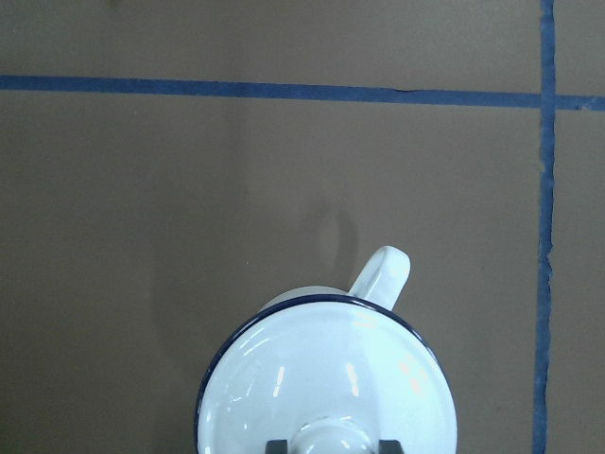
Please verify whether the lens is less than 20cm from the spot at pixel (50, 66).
No.
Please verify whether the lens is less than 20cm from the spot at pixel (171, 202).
No.
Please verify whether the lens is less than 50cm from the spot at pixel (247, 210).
Yes.
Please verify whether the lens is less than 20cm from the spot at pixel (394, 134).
No.
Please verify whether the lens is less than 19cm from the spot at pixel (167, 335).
No.
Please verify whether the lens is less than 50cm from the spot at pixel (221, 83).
Yes.
